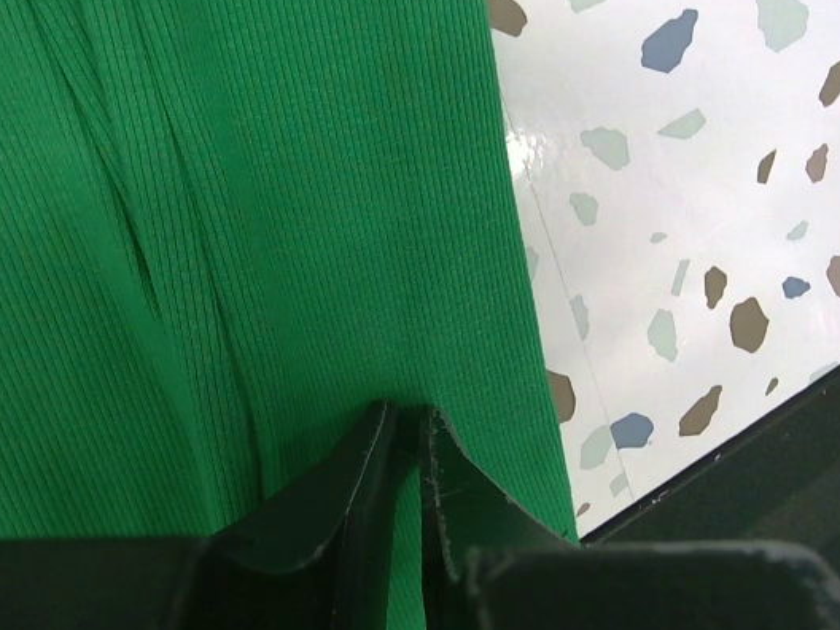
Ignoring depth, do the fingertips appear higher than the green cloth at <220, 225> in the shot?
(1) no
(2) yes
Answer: (1)
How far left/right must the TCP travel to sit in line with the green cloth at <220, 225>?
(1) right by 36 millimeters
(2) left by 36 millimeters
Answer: (2)
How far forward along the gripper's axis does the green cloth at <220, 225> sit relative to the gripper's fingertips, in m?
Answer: 0.016 meters
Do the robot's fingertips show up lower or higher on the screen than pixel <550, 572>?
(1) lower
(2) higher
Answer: (2)
